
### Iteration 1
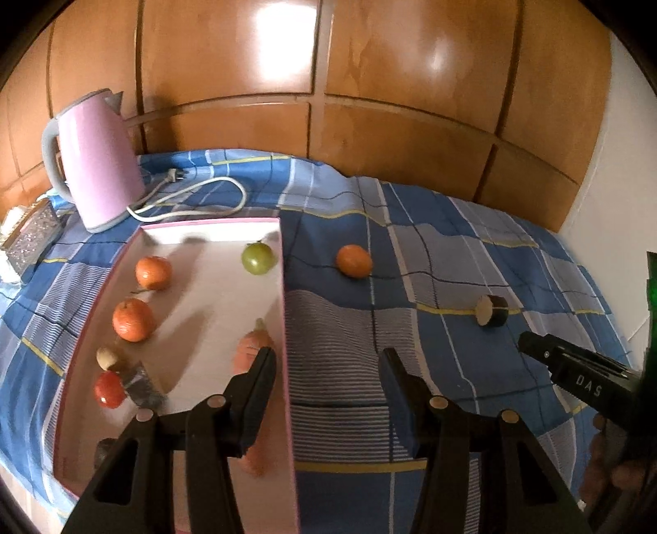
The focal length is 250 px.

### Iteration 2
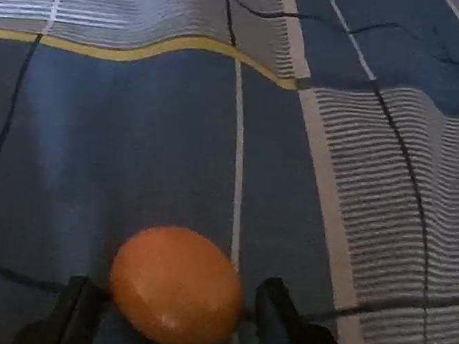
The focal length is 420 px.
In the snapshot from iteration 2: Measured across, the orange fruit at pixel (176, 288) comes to 3.9 cm.
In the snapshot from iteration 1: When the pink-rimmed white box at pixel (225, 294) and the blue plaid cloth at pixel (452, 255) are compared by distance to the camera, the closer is the pink-rimmed white box.
